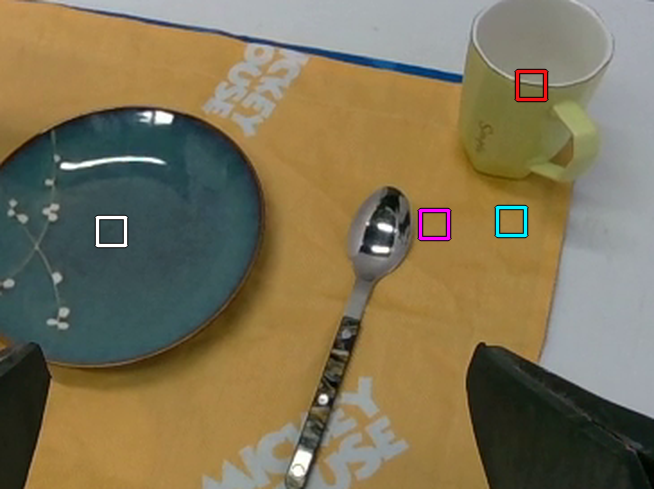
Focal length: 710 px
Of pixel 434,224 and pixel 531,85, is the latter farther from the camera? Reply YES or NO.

NO.

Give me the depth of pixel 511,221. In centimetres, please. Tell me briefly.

Estimated at 50.4 cm.

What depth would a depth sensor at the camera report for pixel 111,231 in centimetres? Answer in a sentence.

It's roughly 49.3 cm from the lens.

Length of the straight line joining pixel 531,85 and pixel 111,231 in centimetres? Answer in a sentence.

My estimate is 29.2 cm.

